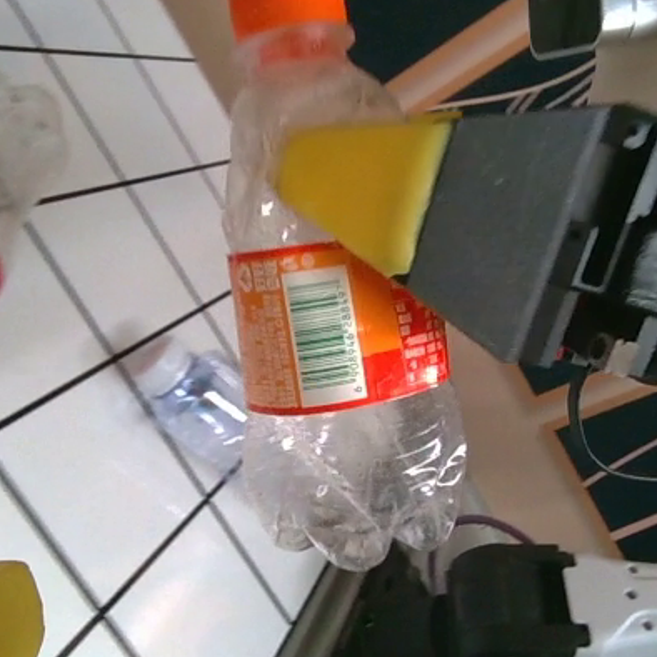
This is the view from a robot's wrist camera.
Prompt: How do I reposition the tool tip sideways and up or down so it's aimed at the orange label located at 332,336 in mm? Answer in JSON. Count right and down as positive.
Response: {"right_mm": -7, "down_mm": -6}

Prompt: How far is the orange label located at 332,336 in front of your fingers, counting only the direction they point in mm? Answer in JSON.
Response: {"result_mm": 75}

